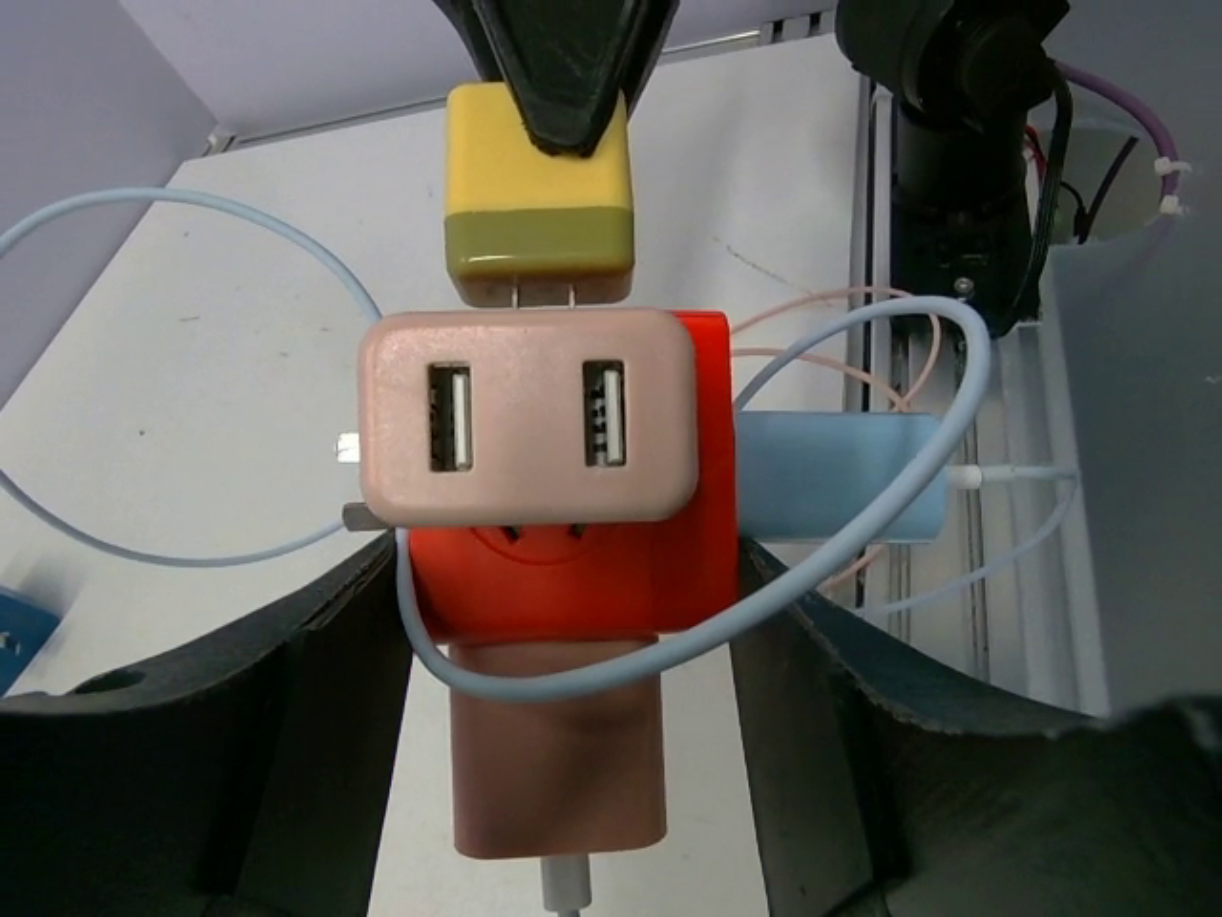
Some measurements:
Q: What's the biggest dimension of the pink charger @ (x=524, y=417) (millimeters)? Roughly is fine.
A: Around 40 millimeters
Q: What's the 3D distance the red socket cube @ (x=575, y=554) to the brown-pink plug @ (x=558, y=765) (millimeters)? Roughly is fine.
A: Around 41 millimeters
Q: What's the camera depth reading for the light blue plug @ (x=841, y=478) (millimeters)? Roughly is fine.
A: Around 141 millimeters
Q: What's the distance between the yellow USB plug @ (x=541, y=190) and the light blue plug @ (x=841, y=478) (millimeters)? Roughly is fine.
A: Around 87 millimeters
Q: Tell me if the pink charger @ (x=524, y=417) would slide into a 10 millimeters opening without touching the sides. Answer yes or no.
A: No
Q: closer to camera: the pink charger @ (x=524, y=417) or the brown-pink plug @ (x=558, y=765)?
A: The pink charger
